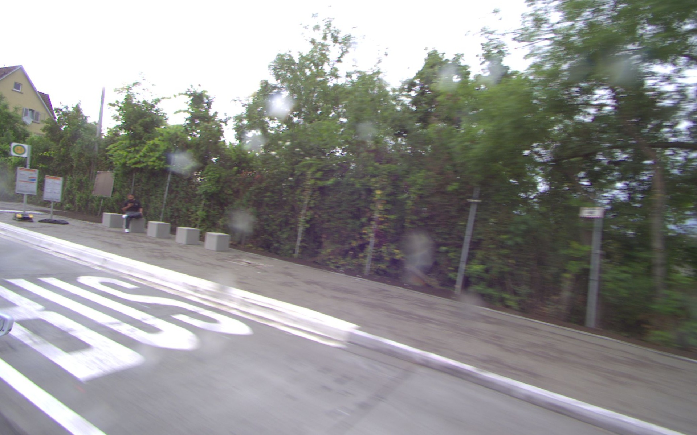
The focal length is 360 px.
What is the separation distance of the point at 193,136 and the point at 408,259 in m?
9.91

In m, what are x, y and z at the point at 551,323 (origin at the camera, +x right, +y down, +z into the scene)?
(3.68, 1.70, 6.56)

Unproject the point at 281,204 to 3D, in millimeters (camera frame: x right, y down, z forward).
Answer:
(-2217, -714, 11603)

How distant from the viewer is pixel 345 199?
33.6 ft

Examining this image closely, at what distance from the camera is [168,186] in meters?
14.9

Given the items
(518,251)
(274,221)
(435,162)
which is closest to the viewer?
(518,251)

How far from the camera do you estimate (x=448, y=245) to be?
8.72 metres

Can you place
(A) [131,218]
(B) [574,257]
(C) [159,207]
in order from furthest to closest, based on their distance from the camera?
(C) [159,207] → (A) [131,218] → (B) [574,257]

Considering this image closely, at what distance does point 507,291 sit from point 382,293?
110 inches

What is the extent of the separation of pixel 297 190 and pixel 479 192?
5.99 meters

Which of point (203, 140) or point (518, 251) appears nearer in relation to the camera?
point (518, 251)

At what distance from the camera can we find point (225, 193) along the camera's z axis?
1317 cm

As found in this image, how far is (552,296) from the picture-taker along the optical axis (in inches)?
289

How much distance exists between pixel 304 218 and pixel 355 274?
2485mm

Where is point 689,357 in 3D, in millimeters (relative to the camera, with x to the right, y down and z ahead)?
(5118, 1888, 5396)

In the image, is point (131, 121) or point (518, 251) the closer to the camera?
point (518, 251)

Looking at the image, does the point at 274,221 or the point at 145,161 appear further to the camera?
the point at 145,161

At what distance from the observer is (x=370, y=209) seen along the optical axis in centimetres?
983

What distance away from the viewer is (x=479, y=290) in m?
7.79

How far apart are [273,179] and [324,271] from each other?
4.13 metres

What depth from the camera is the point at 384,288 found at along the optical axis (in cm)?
831

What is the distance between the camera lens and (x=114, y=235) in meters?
11.9

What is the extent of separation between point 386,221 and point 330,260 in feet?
6.51
